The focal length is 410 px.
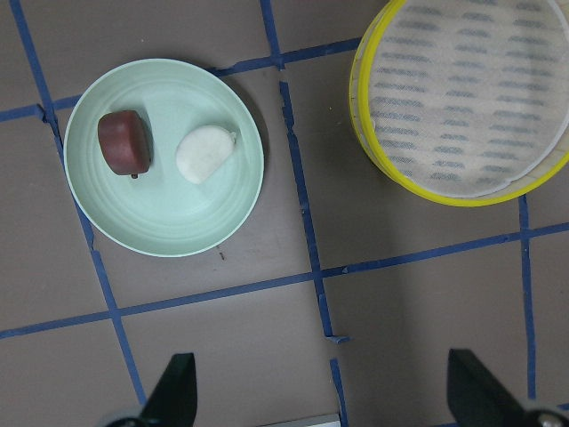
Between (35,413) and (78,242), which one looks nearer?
(78,242)

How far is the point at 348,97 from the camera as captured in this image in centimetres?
42.5

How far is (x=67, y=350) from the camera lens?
1.616 feet

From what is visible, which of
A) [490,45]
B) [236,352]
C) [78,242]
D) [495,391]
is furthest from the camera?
[236,352]

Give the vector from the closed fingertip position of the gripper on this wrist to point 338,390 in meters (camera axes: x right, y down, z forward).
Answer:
(0.051, 0.159, 0.350)

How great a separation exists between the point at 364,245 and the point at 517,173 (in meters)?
0.17

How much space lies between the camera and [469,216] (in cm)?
45.8

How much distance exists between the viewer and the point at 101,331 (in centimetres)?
48.7

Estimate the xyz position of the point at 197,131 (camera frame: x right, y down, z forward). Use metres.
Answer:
(-0.089, -0.084, 0.413)

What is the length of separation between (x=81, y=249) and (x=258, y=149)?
233 millimetres

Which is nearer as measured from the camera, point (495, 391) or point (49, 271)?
point (495, 391)

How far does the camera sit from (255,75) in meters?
0.42

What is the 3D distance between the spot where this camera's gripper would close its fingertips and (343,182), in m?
0.31

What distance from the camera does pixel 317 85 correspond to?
0.42 metres

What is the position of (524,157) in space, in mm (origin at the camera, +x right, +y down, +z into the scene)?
(241, -59, 416)

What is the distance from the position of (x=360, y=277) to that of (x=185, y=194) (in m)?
0.22

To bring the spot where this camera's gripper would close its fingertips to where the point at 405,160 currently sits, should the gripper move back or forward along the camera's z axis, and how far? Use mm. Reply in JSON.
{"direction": "forward", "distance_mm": 256}

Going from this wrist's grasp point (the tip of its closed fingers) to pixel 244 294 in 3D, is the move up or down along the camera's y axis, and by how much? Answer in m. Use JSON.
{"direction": "down", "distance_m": 0.035}

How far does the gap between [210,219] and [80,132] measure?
15.6 centimetres

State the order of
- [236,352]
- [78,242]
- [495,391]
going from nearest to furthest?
1. [495,391]
2. [78,242]
3. [236,352]

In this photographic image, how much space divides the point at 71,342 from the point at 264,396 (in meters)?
0.24

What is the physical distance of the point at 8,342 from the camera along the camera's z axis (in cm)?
49.0

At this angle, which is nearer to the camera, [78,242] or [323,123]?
[323,123]

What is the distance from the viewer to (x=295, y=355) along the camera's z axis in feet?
1.63

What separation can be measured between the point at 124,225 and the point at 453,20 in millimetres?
387

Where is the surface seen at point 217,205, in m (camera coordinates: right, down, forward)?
(-0.075, -0.010, 0.445)

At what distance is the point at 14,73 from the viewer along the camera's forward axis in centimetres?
41.8
